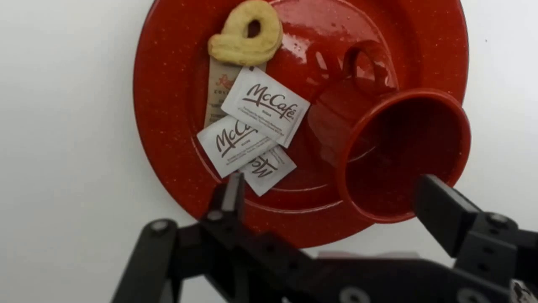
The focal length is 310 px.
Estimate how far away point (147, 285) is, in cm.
8.4
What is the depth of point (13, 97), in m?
0.218
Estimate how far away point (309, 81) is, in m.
0.255
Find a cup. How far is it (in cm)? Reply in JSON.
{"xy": [391, 133], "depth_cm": 26.5}
